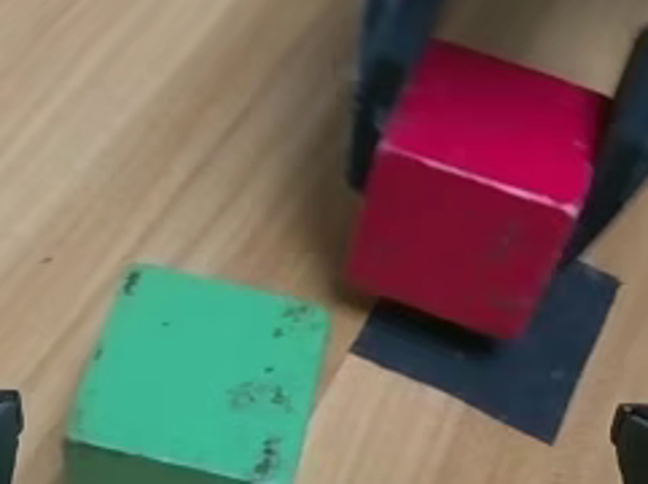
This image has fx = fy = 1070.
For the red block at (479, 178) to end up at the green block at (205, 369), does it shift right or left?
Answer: left
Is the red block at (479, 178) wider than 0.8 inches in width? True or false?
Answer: true
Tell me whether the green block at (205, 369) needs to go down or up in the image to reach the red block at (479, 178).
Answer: up
